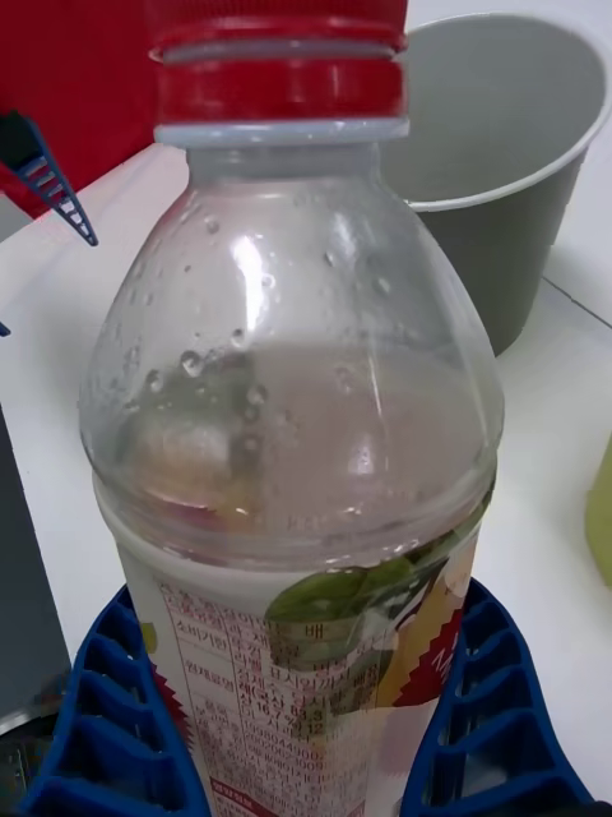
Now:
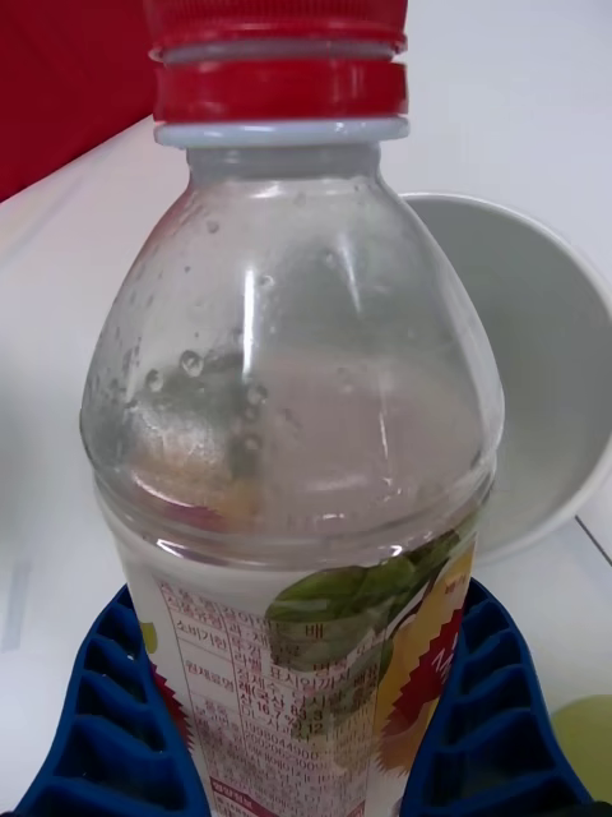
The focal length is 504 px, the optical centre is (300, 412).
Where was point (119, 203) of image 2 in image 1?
[179, 174]
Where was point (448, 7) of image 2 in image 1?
[434, 3]
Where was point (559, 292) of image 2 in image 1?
[550, 65]
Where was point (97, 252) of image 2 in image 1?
[164, 208]
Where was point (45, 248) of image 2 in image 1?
[119, 213]
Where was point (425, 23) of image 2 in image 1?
[417, 17]
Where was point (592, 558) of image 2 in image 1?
out of view
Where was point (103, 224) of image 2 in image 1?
[167, 189]
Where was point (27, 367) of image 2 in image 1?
[111, 294]
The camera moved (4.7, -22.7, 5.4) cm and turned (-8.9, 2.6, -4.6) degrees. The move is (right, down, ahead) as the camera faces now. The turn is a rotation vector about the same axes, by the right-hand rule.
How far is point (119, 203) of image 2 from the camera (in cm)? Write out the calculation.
In image 1: (179, 174)
Lens distortion: small
With the camera's turn undone = (179, 174) rotated by (8.9, -2.6, 4.6) degrees = (167, 55)
Disparity in y = 55 - 203 = -148 px
Pixels from centre = 55 - 412 = -357 px
Depth = (focal length * move down - pixels from centre * move ahead) / disparity = (504 * (-22.7) - (-357) * 5.4) / (-148) = (-11440.8 - (-1927.8)) / (-148) = -9513 / (-148) = 64.3 cm
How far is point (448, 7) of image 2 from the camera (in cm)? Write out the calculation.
In image 1: (434, 3)
Lens distortion: too large to triangulate
Depth by eye ≈ 63.5 cm
